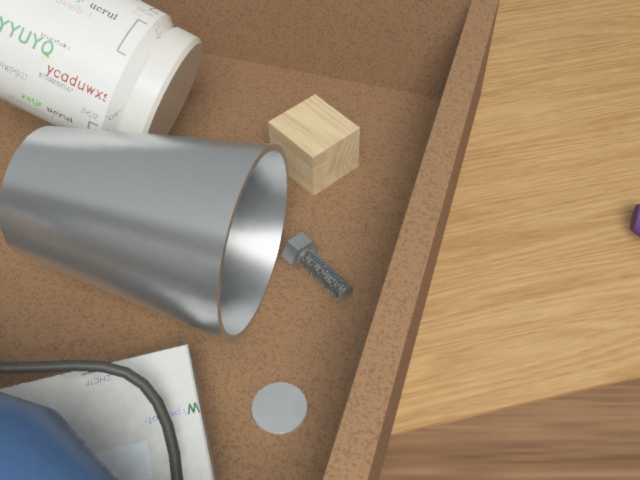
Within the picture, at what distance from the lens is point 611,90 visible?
1.539 ft

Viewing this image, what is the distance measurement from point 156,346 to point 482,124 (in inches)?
9.04

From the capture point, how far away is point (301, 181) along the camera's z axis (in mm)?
414

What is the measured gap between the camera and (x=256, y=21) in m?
0.459

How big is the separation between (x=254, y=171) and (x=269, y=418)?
114mm

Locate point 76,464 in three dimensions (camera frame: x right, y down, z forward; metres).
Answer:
(-0.069, 0.064, 0.216)

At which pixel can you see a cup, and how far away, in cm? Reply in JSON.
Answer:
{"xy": [152, 218], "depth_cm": 30.3}

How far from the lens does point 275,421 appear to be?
0.329m

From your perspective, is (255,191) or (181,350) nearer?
(181,350)

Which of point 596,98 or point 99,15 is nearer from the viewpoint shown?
point 99,15

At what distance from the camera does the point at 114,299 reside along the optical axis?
37.2 cm

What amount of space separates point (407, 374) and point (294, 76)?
0.214 metres

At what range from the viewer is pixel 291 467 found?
318mm

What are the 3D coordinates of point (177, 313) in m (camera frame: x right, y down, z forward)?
(-0.059, 0.031, 0.318)

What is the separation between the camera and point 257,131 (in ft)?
1.459

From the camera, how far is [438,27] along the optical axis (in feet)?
1.391

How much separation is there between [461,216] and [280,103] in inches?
5.21

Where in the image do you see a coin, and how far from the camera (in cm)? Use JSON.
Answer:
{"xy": [279, 408], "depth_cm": 33.3}
